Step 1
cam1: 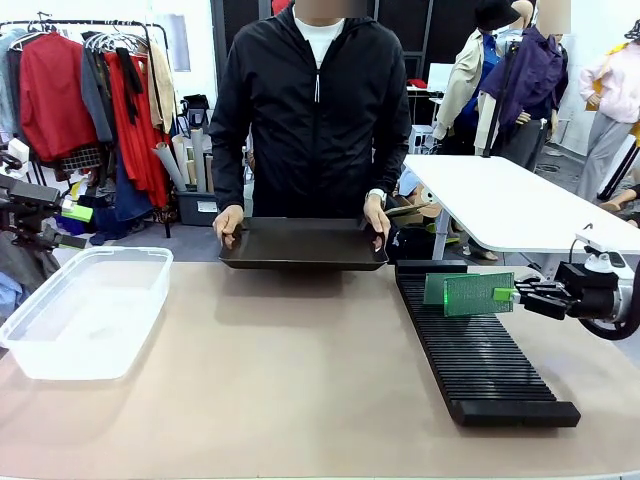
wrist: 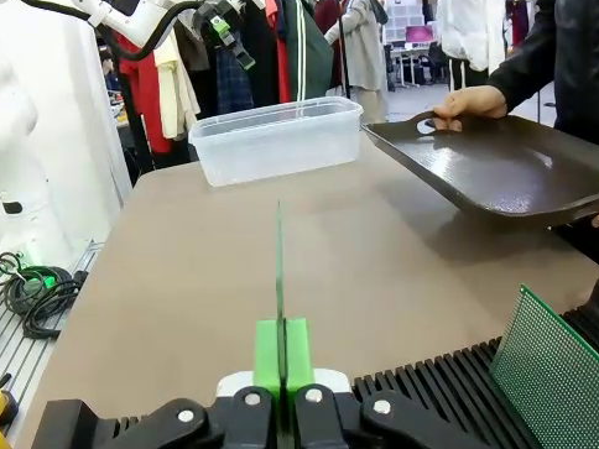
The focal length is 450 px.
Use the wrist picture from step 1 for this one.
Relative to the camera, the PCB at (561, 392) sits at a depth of 0.217 metres.
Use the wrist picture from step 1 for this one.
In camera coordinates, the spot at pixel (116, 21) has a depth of 0.842 metres.
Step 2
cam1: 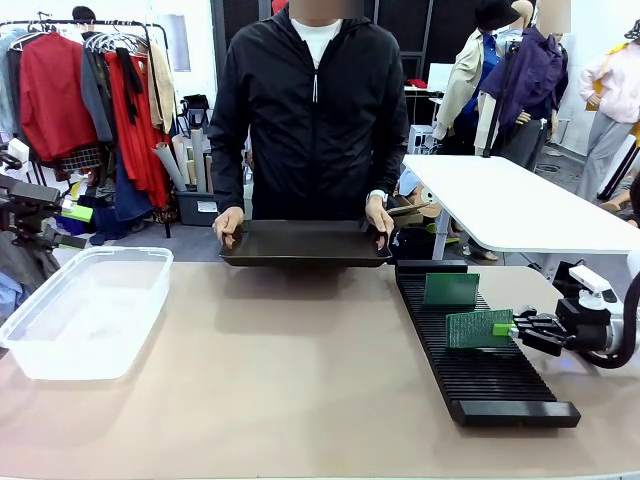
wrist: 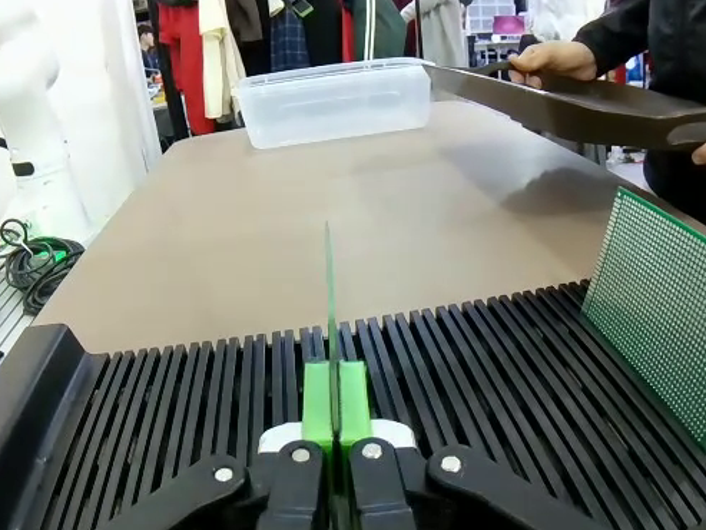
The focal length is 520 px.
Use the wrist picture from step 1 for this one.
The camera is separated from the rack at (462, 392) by 0.280 metres.
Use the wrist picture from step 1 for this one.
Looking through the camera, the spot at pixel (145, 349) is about 0.392 metres away.
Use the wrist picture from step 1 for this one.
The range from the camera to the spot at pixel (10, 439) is 0.435 metres.
